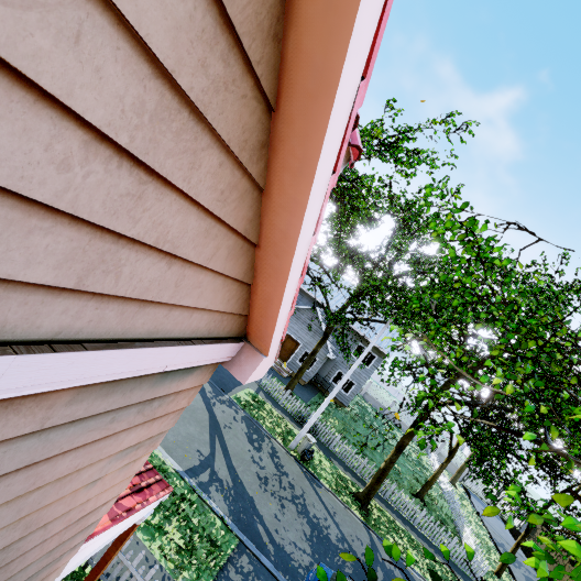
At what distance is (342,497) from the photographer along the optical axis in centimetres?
1695

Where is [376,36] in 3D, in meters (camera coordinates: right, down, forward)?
(0.32, -0.93, 1.29)

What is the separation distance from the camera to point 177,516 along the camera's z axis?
31.1ft

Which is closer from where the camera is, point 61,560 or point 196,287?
point 196,287

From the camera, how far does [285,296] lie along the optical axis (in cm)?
240

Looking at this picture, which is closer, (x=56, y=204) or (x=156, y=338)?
(x=56, y=204)

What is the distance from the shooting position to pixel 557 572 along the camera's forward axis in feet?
6.39

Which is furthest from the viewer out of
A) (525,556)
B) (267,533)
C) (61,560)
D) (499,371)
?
(525,556)

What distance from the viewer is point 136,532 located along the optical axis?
27.9ft

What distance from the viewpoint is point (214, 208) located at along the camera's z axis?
1.59 meters

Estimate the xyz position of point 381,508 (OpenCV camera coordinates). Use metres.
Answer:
(4.83, 11.60, 18.53)

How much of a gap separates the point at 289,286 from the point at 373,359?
97.5 feet

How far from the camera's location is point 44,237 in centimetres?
105

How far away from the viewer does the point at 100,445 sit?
2.25 meters

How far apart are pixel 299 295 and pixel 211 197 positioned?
103ft

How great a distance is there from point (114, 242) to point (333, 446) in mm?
23057

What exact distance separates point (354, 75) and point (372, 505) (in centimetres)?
2107

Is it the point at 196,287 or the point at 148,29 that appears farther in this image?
the point at 196,287

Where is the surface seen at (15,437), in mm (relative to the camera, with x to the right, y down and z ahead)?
(-1180, 633, 1545)

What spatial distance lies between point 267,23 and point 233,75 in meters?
0.20

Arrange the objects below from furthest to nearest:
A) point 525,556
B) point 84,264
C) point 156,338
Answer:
1. point 525,556
2. point 156,338
3. point 84,264

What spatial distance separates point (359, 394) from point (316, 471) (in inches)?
971

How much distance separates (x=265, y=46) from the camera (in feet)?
4.08
